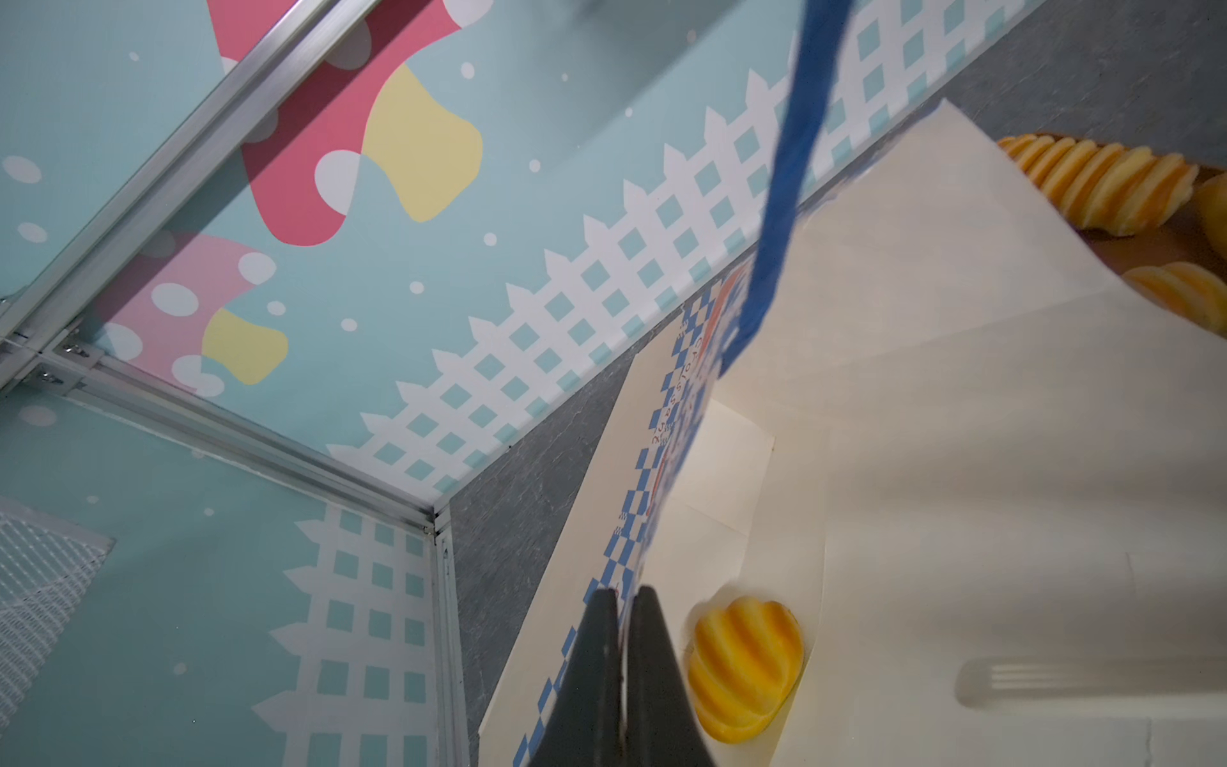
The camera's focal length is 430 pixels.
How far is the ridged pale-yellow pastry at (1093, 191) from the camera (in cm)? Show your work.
True size ~ 6.3 cm
Opposite edges: (1089, 228), (1099, 146)
Apparent size = sqrt((1099 - 1089)**2 + (228 - 146)**2) = 83 px
Distance = focal length * true size / apparent size = 430 * 6.3 / 83 = 32.6 cm
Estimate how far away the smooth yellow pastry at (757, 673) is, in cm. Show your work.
True size ~ 6.7 cm
Opposite edges: (689, 659), (795, 681)
Apparent size = sqrt((795 - 689)**2 + (681 - 659)**2) = 108 px
Distance = focal length * true size / apparent size = 430 * 6.7 / 108 = 26.7 cm
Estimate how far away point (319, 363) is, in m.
0.482
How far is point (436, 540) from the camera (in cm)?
59.8
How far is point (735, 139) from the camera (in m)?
0.519
